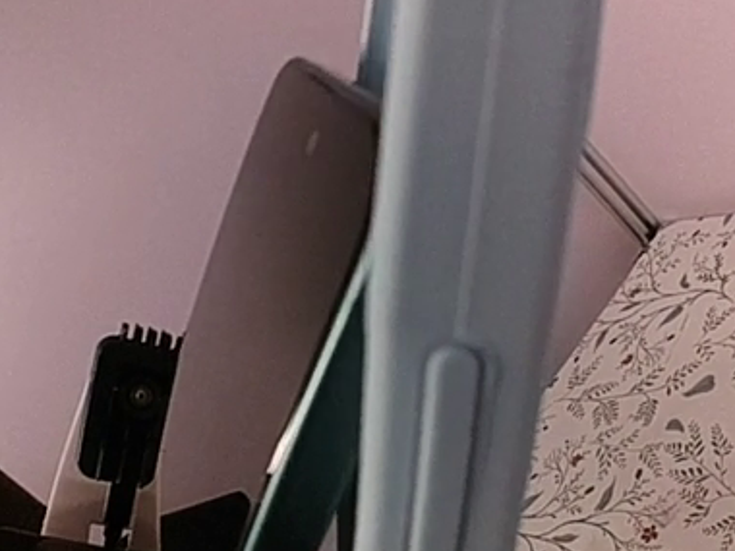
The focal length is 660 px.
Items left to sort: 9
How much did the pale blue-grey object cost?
The photo doesn't show its price, so I can't tell.
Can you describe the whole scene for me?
A pale blue-grey plastic-looking object with a raised rounded strip fills the middle of the view, with a flat dark panel with rounded corners leaning behind it. A black part with short prongs is at the lower left, against a plain pinkish surface. On the right is a light surface printed with leafy sprigs and small flowers.
Estimate the distance from the camera to pixel column 304, row 29.
70.1 cm
how far pixel column 147, row 93 from pixel column 26, row 0
18.6 cm
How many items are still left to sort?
9 items
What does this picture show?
It shows a close view of a pale blue-grey object standing in front of a dark rounded panel, with a pinkish surface behind and a leafy floral pattern on the right.
